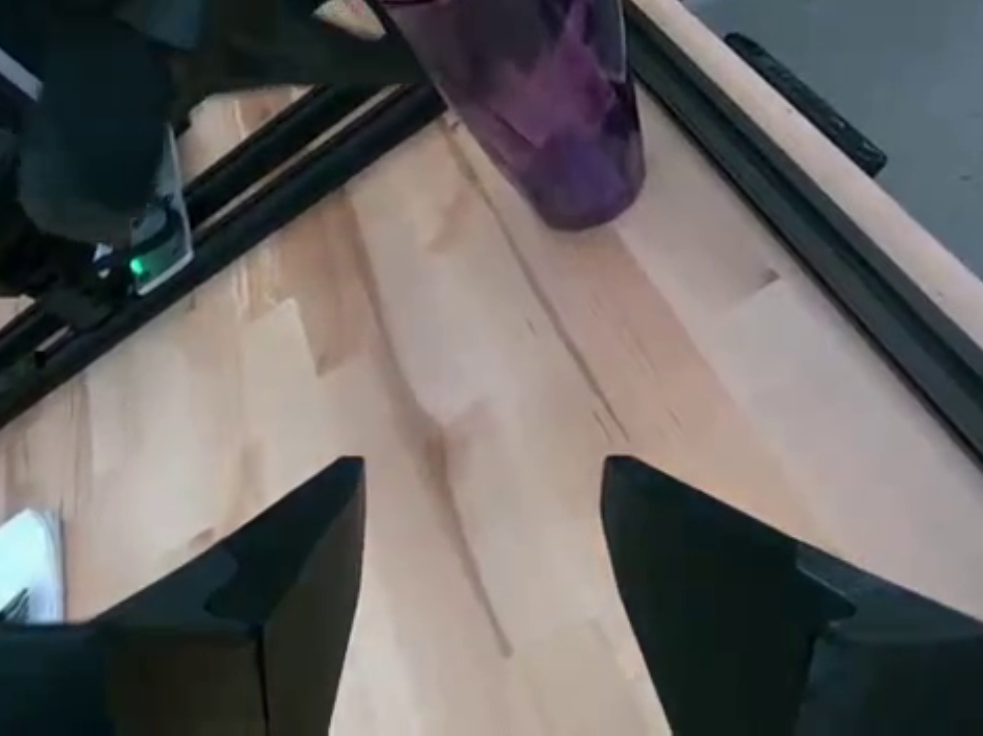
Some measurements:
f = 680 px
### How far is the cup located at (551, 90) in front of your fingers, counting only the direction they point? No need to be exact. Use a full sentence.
In the gripper's forward direction, the gap from the tips to the cup located at (551, 90) measures 18 centimetres.

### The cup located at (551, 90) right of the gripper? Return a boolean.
True

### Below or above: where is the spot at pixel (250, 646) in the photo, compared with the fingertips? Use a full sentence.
The spot at pixel (250, 646) appears below the fingertips in the photo.

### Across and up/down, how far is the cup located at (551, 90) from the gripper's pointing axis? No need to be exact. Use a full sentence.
Move the gripper 4 centimetres to the right and 6 centimetres up.

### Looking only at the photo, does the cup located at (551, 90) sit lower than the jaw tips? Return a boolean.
False.

